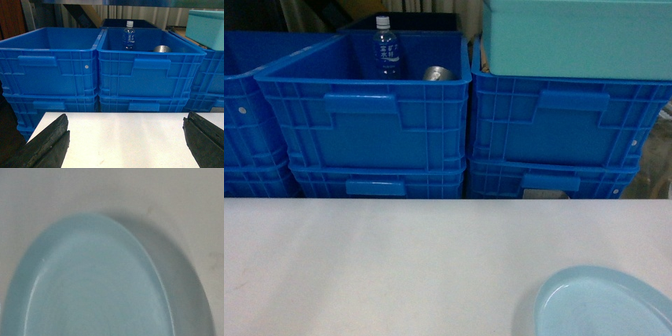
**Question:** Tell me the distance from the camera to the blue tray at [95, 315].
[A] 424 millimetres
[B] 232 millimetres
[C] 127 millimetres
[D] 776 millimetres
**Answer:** B

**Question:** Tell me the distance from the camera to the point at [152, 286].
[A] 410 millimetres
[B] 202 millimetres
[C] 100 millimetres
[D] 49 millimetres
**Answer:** B

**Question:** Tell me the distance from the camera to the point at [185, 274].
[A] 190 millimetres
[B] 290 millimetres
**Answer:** A

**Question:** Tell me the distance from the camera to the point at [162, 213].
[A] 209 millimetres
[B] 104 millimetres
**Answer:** A

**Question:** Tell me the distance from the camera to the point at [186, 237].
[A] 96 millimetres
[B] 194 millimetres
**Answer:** B

